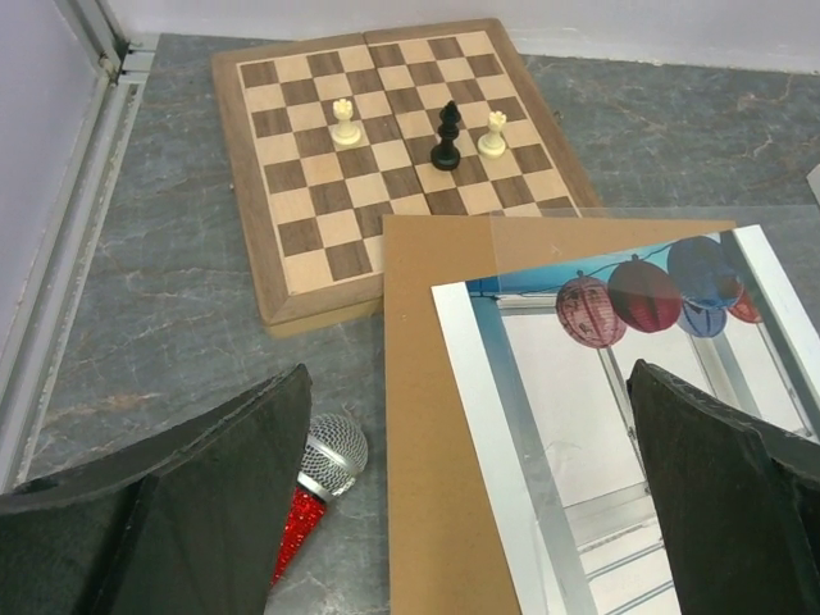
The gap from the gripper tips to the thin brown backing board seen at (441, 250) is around 11 inches.
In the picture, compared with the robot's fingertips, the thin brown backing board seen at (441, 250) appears higher.
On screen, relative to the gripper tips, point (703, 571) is lower.
